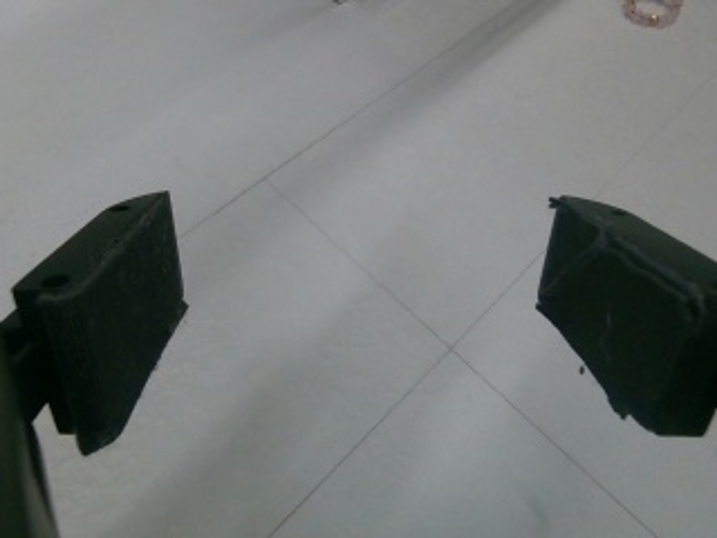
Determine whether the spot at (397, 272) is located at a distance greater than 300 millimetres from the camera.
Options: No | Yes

No

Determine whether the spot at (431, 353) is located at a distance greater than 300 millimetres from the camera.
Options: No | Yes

No

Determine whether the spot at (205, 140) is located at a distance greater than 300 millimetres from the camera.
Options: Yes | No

No

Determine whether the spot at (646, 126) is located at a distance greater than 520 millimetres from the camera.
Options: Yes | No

No

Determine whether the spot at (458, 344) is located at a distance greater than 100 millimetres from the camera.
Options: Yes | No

Yes

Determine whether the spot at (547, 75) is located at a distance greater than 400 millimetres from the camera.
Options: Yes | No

No

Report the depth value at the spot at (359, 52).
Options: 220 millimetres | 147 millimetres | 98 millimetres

220 millimetres

